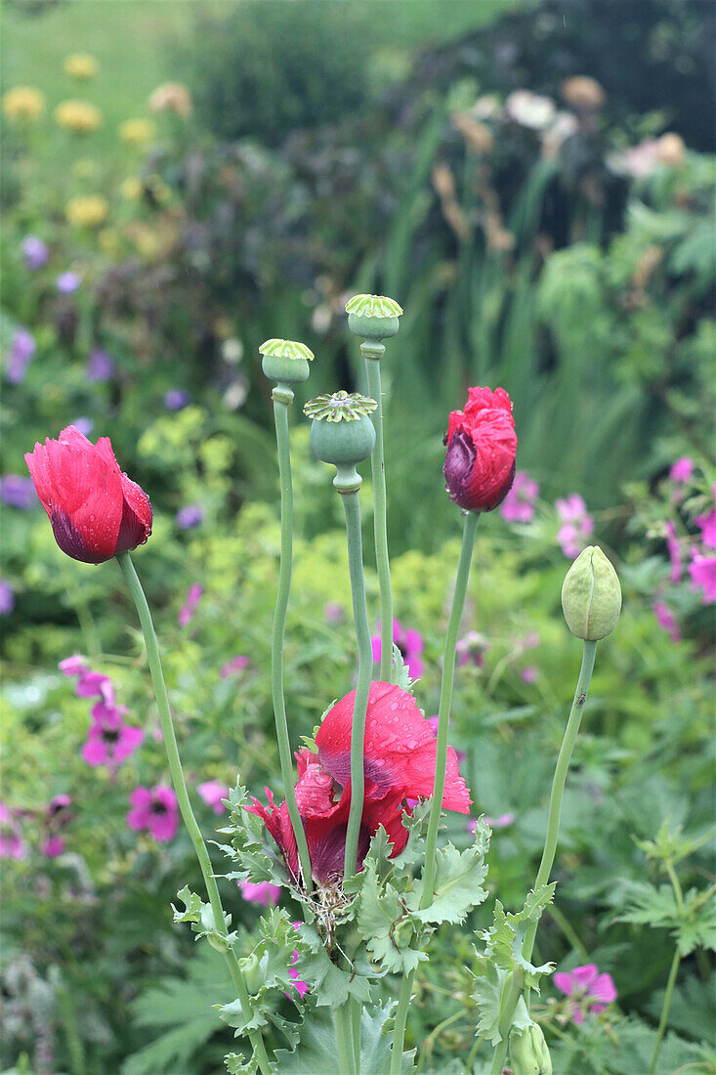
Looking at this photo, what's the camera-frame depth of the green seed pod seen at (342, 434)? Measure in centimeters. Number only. 52.4
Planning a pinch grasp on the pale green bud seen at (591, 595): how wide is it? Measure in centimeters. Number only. 2.2
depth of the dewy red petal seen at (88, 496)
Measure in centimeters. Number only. 56.4
